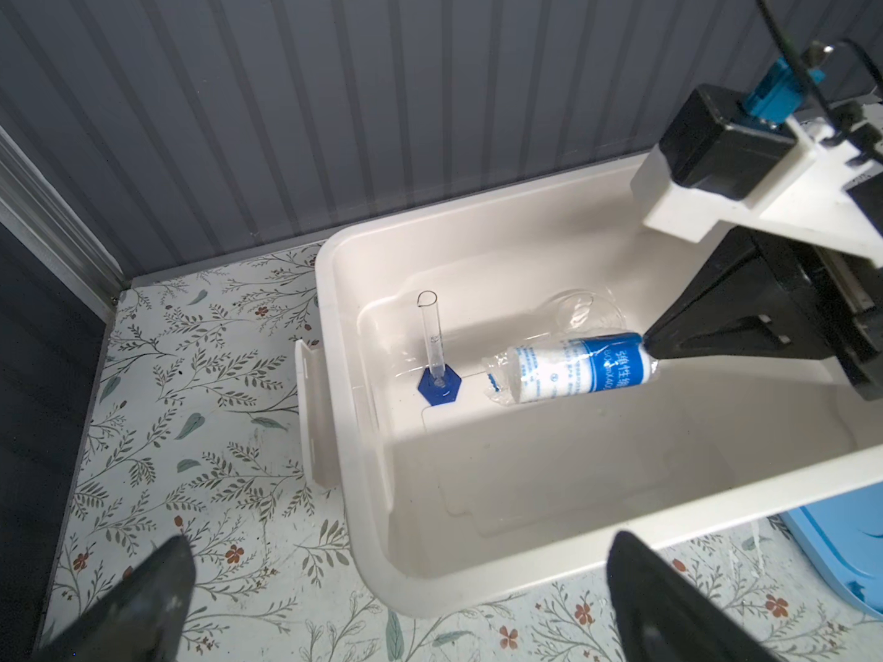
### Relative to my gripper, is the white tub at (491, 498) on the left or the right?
right

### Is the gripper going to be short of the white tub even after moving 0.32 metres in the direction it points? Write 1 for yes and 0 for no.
0

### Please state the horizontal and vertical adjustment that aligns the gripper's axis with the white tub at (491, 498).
right 0.082 metres, then down 0.199 metres

